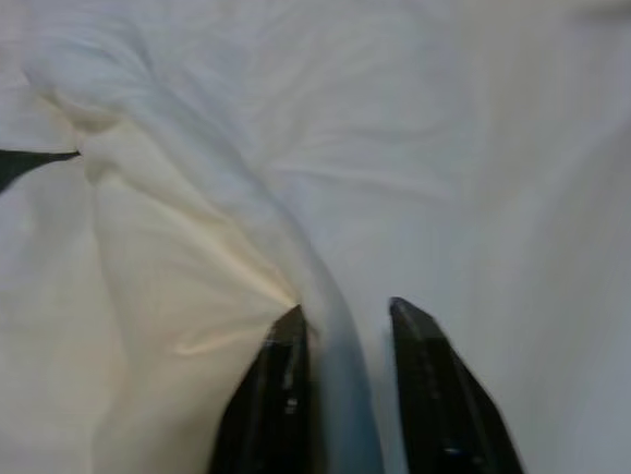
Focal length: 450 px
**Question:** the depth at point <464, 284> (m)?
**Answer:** It's about 0.128 metres away.

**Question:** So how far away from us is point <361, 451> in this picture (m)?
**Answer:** Roughly 0.092 metres.

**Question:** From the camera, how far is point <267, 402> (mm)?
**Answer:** 75 millimetres, roughly.

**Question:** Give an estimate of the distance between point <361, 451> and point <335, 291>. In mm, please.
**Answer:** Roughly 41 millimetres in a straight line.

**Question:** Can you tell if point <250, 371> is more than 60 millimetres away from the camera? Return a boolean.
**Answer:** True

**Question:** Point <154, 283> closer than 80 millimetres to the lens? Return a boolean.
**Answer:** False

